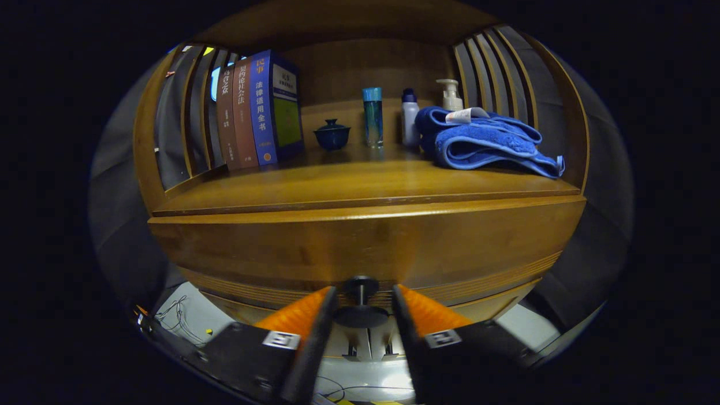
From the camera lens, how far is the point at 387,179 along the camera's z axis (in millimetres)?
147

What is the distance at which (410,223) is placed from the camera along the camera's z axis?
0.103 m

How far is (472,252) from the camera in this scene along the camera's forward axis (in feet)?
0.355

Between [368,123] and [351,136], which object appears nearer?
[368,123]

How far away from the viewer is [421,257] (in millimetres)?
110

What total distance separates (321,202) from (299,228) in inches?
0.88

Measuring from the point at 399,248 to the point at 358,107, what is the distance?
0.416 metres

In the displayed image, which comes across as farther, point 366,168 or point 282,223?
point 366,168

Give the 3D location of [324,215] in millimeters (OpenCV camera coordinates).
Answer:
(-20, 9, 106)

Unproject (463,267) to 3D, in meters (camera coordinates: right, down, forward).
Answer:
(0.075, 0.052, 0.113)

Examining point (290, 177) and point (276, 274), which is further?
point (290, 177)

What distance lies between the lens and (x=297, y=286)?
0.407ft

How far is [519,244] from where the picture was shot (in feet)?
0.354

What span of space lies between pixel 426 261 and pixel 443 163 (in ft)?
0.381

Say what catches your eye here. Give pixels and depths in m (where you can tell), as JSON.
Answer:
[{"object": "tall blue bottle", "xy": [372, 116], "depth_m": 0.330}, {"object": "folded blue towel", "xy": [481, 142], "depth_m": 0.146}, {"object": "dark knob", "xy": [361, 298]}, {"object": "wooden cabinet", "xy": [365, 238], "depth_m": 0.107}, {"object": "dark cap", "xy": [409, 96], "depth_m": 0.299}, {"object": "pump dispenser", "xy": [451, 95], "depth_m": 0.303}]

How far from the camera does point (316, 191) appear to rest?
13.2 cm

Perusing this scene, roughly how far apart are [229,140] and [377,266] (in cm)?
34.9

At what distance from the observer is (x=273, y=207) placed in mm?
113
